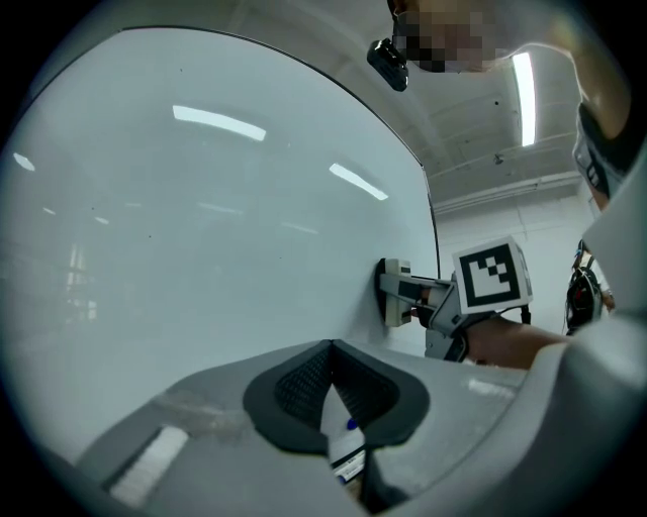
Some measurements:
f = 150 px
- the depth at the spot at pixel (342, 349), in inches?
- 3.4in
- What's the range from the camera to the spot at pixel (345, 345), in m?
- 0.092m
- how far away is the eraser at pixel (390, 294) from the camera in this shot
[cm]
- 21.9cm
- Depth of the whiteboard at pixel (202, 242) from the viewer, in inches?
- 4.5in
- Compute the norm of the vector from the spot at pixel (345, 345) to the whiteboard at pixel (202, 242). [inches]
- 5.7in
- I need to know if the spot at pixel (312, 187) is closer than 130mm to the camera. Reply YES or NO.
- NO
